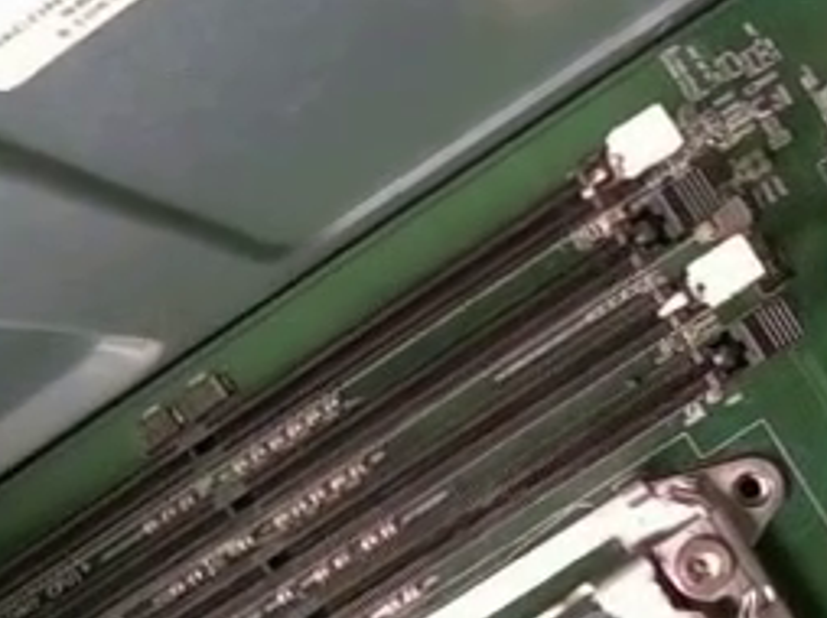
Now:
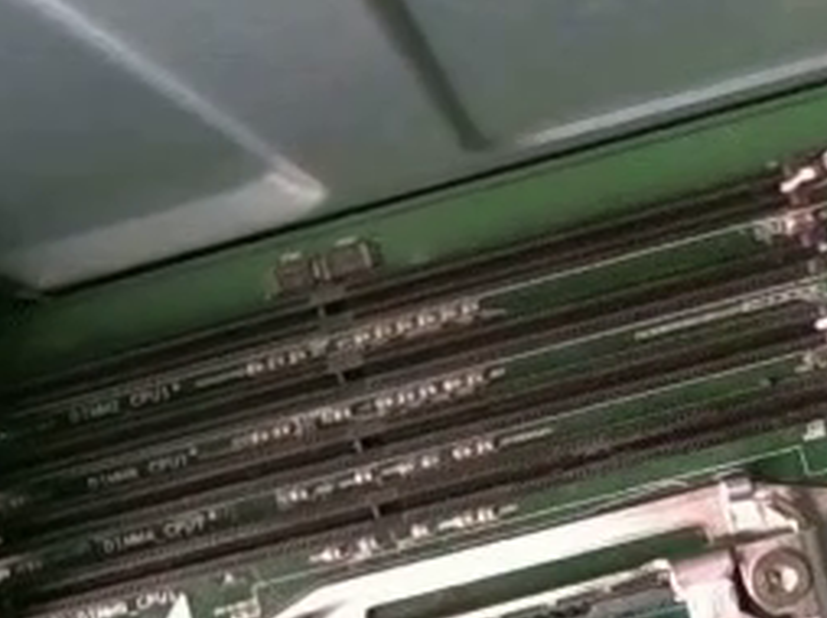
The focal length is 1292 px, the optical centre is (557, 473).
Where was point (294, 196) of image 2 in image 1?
[134, 356]
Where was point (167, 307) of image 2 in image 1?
[52, 495]
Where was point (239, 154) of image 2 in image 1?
[54, 339]
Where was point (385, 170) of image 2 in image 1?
[199, 306]
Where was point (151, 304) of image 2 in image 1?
[36, 497]
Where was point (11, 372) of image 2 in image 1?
out of view
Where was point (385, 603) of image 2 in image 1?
out of view
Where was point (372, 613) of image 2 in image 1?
out of view
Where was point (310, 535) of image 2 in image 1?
out of view
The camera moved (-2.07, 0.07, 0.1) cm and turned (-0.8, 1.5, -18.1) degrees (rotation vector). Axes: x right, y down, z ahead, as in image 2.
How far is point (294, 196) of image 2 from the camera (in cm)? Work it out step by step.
In image 1: (134, 356)
Lens distortion: small
With the camera's turn undone = (134, 356) rotated by (0.8, -1.5, 18.1) degrees = (157, 205)
Disparity in x = 157 - 294 = -137 px
Pixels from centre = 157 - 557 = -400 px
Depth = (focal length · move right - pixels from centre · move ahead) / disparity = (1292 · (-2.07) - (-400) · 0.1) / (-137) = (-2674.44 - (-40)) / (-137) = -2634.44 / (-137) = 19.2 cm
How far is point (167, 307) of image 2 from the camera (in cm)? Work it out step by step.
In image 1: (52, 495)
Lens distortion: small
With the camera's turn undone = (52, 495) rotated by (0.8, -1.5, 18.1) degrees = (34, 312)
Disparity in x = 34 - 167 = -133 px
Pixels from centre = 34 - 557 = -523 px
Depth = (focal length · move right - pixels from centre · move ahead) / disparity = (1292 · (-2.07) - (-523) · 0.1) / (-133) = (-2674.44 - (-52.3)) / (-133) = -2622.14 / (-133) = 19.7 cm
